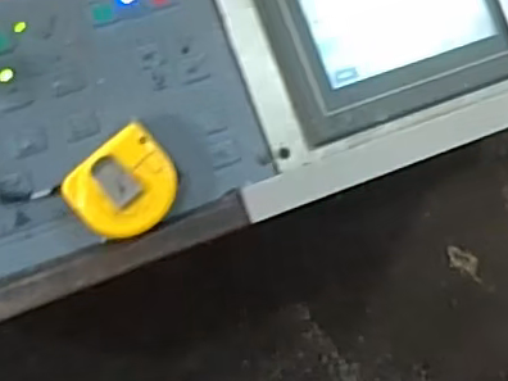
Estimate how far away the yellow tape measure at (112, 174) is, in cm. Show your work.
Edge pixels: (83, 223), (167, 152)
Actual size ≈ 7.7 cm
Apparent size = √((167 − 83)² + (223 − 152)²) = 110 px
Focal length ≈ 750 px
Distance from the camera = focal length × actual size / apparent size = 750 × 7.7 / 110 = 52.5 cm
